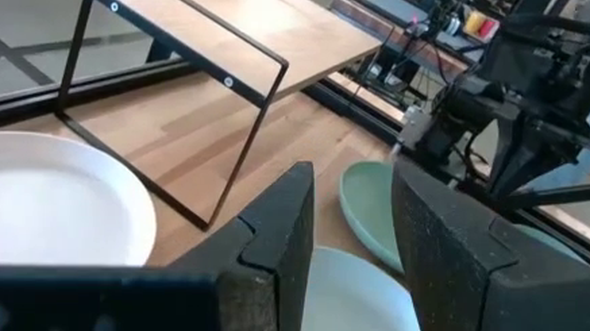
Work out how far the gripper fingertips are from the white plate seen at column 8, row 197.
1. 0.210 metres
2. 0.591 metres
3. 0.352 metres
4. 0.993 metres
3
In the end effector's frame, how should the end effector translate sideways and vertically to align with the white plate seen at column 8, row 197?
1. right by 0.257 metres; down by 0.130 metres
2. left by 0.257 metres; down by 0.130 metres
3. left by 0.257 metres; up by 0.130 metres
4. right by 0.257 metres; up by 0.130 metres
2
